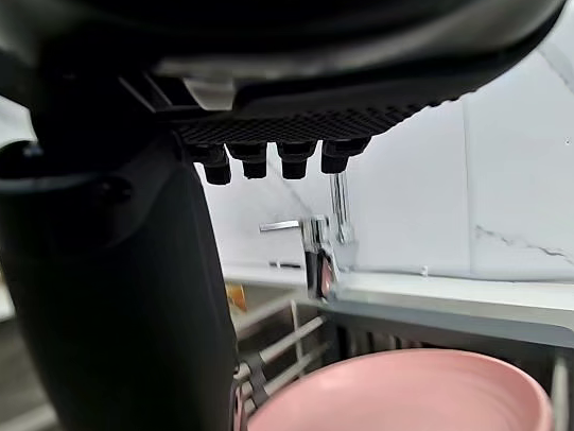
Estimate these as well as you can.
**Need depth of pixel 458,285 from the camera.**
15.4 inches

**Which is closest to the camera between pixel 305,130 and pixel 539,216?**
pixel 305,130

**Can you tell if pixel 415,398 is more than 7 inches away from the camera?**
yes

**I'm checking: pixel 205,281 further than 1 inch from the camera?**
yes

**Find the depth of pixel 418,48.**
1.9 inches

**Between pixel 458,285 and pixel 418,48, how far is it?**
16.0 inches

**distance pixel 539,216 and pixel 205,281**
16.2 inches

